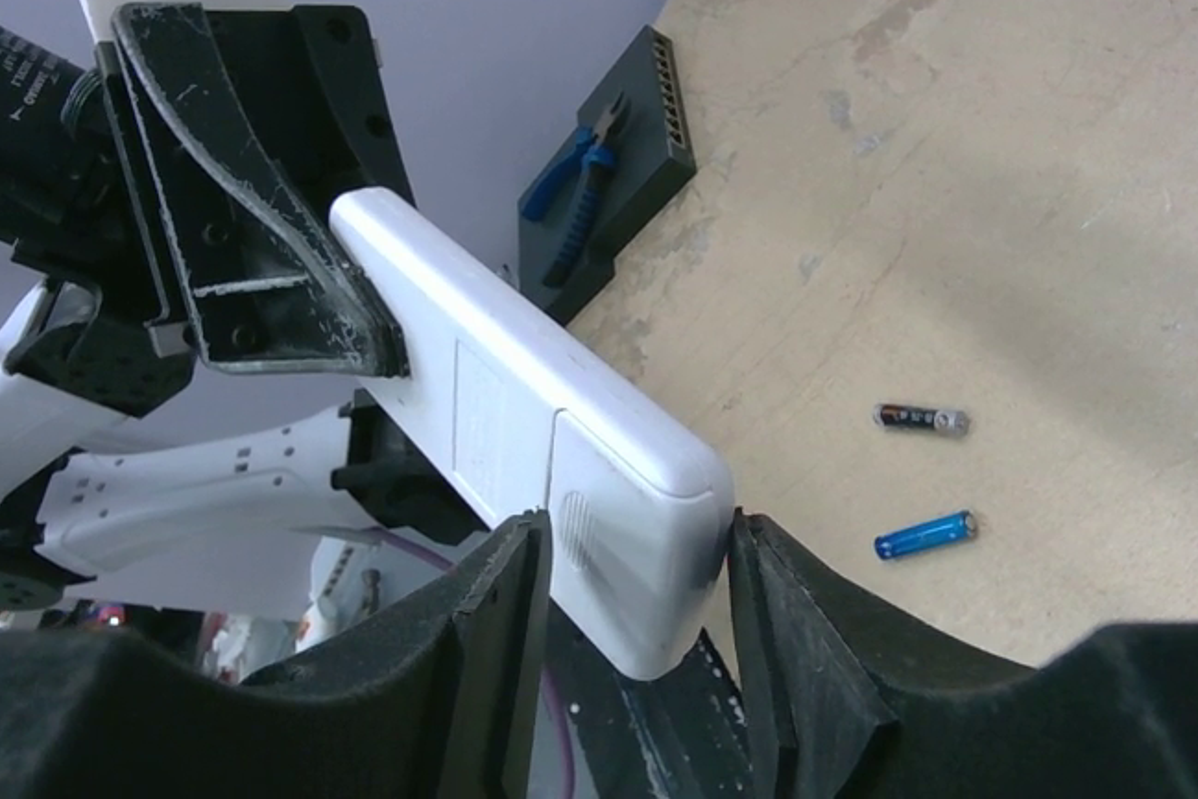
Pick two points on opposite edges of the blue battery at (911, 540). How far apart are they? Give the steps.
Actual size ≈ 4.3 cm
Opposite edges: (875, 551), (974, 522)
Apparent size = √((974 - 875)² + (551 - 522)²) = 103 px
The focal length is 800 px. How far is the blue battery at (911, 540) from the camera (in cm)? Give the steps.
Depth = focal length × actual size / apparent size = 800 × 4.3 / 103 = 33.4 cm
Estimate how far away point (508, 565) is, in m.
0.106
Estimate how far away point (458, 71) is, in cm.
66.6
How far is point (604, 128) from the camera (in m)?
0.589
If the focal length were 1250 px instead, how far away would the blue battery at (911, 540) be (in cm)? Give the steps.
Depth = focal length × actual size / apparent size = 1250 × 4.3 / 103 = 52.2 cm
